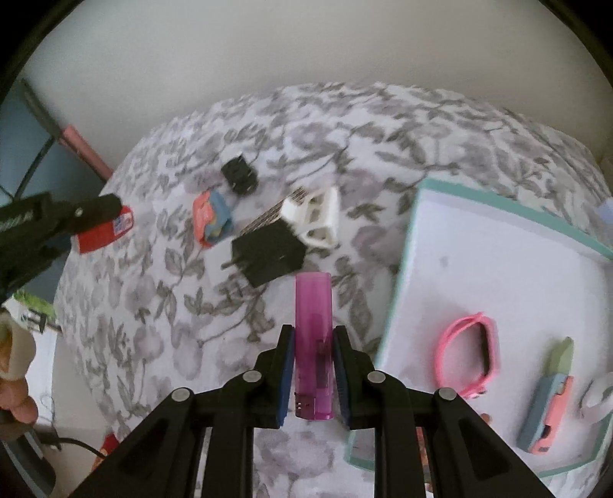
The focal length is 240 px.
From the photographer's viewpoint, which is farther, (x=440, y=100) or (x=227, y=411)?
(x=440, y=100)

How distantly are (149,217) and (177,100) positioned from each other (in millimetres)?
486

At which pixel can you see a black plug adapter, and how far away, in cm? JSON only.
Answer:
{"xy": [268, 255], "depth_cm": 18.0}

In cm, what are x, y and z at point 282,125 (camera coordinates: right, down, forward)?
(-4.5, -22.7, 31.6)

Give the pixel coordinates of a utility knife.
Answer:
[548,402]

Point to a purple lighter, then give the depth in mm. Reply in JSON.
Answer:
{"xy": [313, 330], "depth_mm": 117}

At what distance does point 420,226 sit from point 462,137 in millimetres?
168

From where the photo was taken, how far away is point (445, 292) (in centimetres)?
16.7

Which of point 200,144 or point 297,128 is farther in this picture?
point 200,144

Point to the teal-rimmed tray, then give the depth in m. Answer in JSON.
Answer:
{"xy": [494, 268], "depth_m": 0.160}

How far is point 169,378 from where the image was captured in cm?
20.1

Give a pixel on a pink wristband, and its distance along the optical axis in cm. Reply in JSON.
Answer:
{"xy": [469, 356], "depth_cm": 14.1}

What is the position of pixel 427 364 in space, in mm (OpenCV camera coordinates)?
(87, 70, 151)

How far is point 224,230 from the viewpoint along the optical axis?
0.814 feet

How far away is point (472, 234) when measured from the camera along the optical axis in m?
0.18

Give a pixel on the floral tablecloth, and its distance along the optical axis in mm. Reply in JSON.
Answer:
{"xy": [161, 307], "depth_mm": 239}

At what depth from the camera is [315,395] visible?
109 mm

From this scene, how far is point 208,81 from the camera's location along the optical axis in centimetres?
42.3

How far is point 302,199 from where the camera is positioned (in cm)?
22.2

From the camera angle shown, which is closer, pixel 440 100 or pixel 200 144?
pixel 440 100

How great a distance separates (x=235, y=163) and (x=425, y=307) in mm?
271

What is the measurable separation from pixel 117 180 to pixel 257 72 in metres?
0.49

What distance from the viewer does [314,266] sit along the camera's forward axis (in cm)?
21.0
